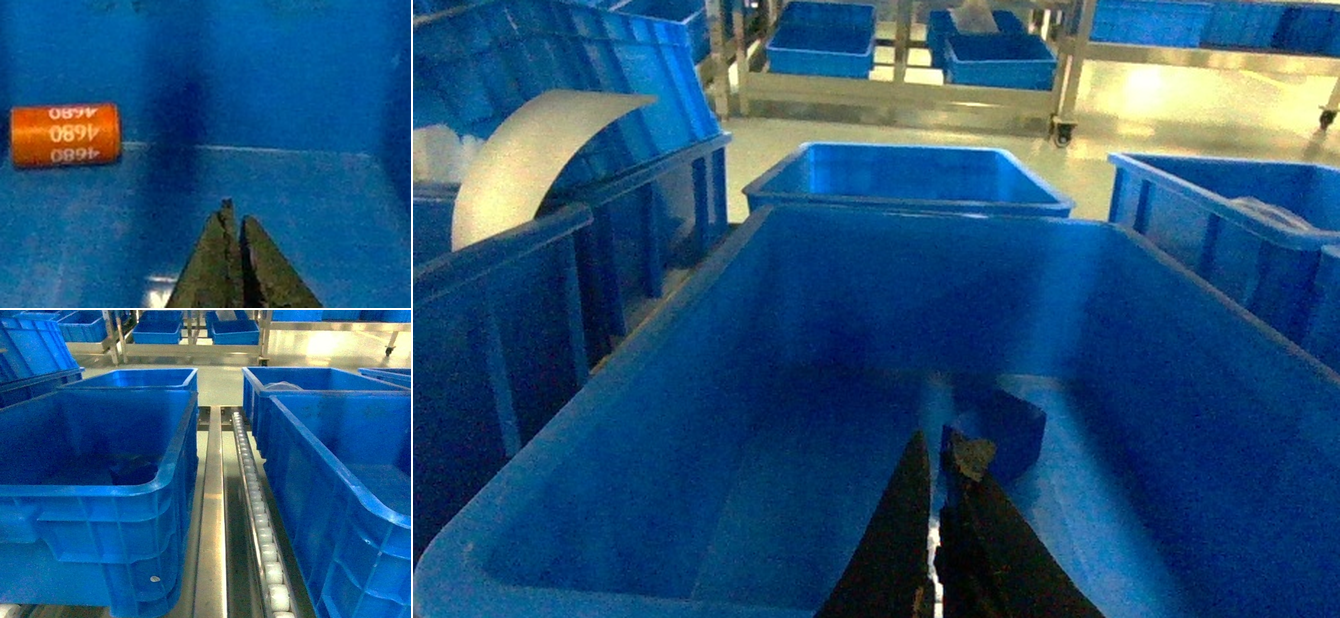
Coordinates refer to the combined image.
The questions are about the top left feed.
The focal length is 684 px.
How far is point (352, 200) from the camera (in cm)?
48.7
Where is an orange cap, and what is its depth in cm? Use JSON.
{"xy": [67, 133], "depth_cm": 49.6}
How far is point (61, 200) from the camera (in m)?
0.473
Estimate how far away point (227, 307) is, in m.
0.078
